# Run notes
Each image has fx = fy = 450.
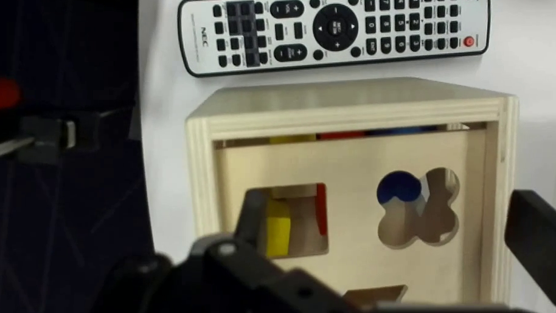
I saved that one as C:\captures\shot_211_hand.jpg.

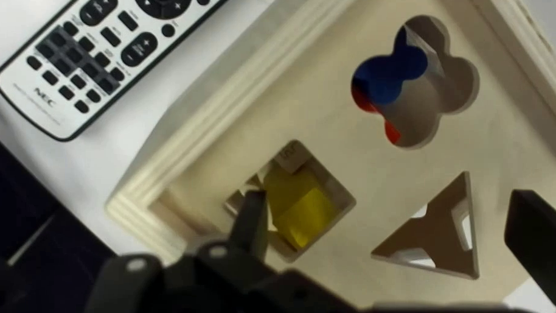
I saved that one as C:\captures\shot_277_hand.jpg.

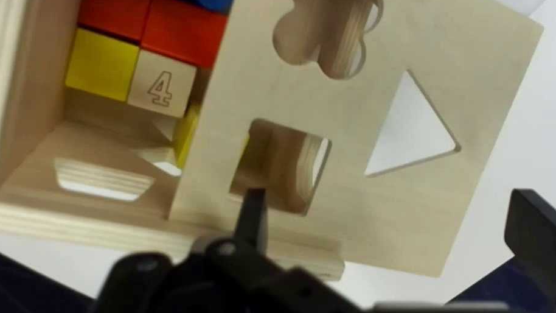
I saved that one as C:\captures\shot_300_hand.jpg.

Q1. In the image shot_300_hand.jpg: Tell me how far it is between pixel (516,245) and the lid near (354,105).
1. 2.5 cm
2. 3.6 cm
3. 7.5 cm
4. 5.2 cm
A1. 3.

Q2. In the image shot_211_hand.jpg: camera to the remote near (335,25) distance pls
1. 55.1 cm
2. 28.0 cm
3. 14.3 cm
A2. 2.

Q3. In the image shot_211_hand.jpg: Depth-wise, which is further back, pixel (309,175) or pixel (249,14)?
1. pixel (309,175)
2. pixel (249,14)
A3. 2.

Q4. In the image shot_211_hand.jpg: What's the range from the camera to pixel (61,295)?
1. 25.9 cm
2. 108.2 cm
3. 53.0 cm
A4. 2.

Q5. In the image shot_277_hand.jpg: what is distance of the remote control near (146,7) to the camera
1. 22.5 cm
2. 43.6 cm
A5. 1.

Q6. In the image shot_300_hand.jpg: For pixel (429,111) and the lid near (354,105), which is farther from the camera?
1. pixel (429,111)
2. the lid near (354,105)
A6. 1.

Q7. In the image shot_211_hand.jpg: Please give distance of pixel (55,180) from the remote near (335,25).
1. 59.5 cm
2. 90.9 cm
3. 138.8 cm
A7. 2.

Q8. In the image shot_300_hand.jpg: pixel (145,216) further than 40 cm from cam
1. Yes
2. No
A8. 2.

